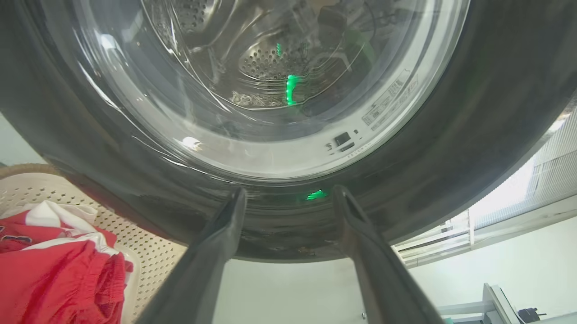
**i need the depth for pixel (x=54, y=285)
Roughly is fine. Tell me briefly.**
Along the camera's viewing axis, pixel (x=54, y=285) is 9 in out.

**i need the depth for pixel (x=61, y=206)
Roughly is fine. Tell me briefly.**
Along the camera's viewing axis, pixel (x=61, y=206) is 11 in out.

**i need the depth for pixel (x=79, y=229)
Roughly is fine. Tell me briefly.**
Along the camera's viewing axis, pixel (x=79, y=229) is 12 in out.

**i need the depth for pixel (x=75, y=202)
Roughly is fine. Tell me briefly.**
Along the camera's viewing axis, pixel (x=75, y=202) is 12 in out.

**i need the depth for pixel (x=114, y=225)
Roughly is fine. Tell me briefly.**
Along the camera's viewing axis, pixel (x=114, y=225) is 14 in out.

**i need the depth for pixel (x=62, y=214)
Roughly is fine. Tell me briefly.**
Along the camera's viewing axis, pixel (x=62, y=214) is 11 in out.

